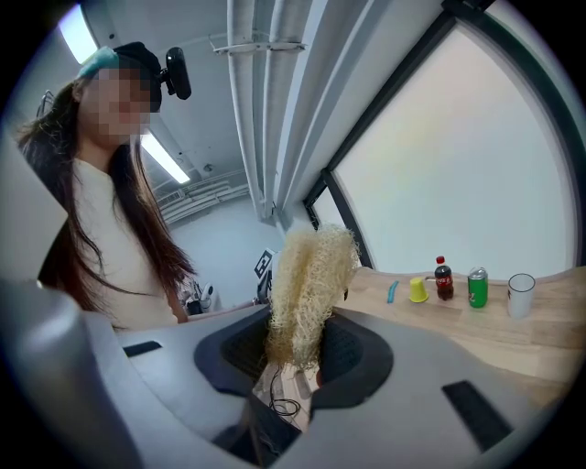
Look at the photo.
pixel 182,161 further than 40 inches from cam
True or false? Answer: true
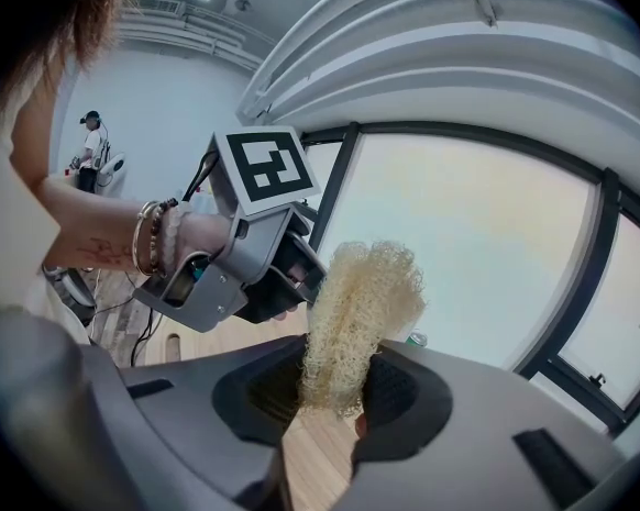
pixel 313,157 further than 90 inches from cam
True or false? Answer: false
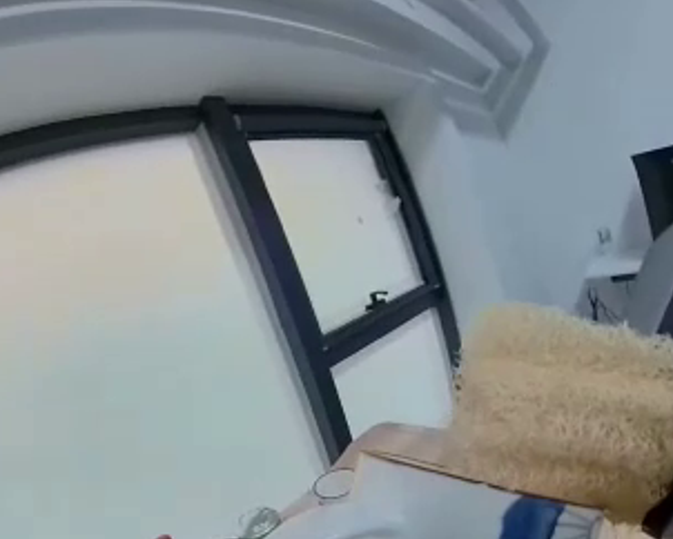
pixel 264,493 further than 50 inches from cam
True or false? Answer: false
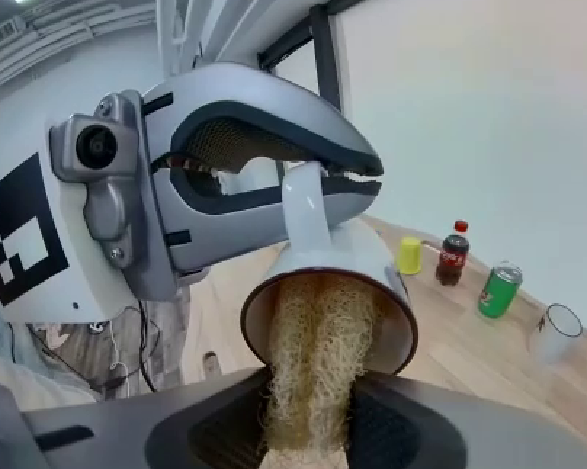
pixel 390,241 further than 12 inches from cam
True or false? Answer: true
